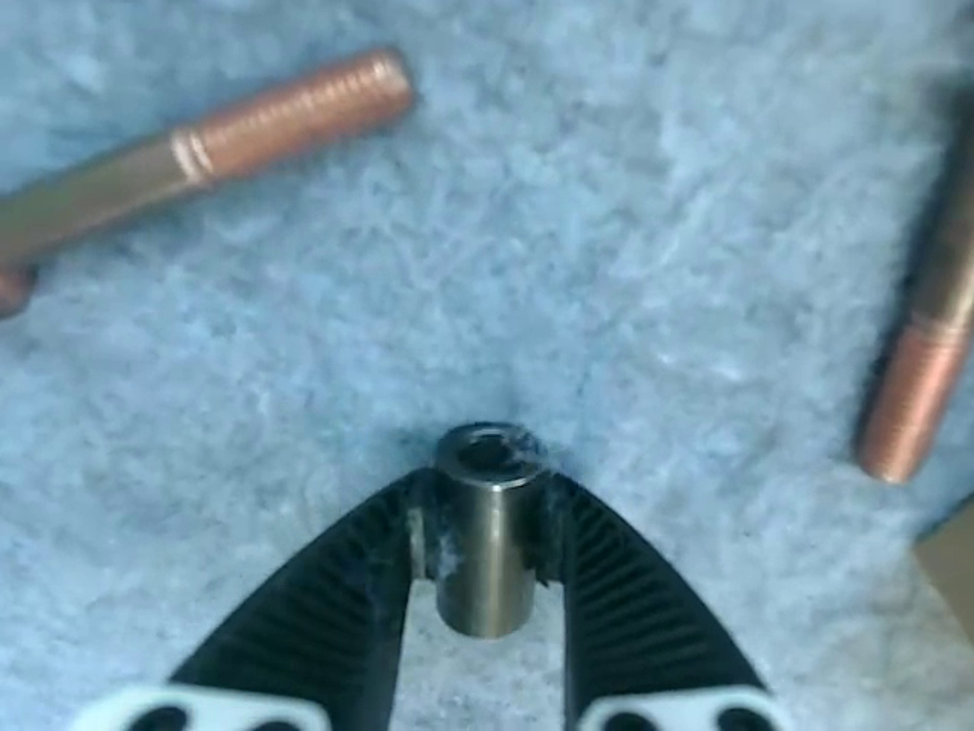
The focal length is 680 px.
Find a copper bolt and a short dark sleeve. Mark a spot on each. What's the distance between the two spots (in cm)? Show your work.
Copper bolt: pixel (200, 146), depth ≈ 8.6 cm
Short dark sleeve: pixel (487, 549), depth ≈ 10.5 cm
Gap in the image plane ≈ 6.6 cm
Depth gap = 10.5 - 8.6 = 1.9 cm
Total distance = sqrt(gap in the image plane^2 + depth gap^2) = sqrt(6.6^2 + 1.9^2) = 6.9 cm
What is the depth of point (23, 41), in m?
0.09
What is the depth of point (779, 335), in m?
0.10
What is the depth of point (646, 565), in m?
0.10
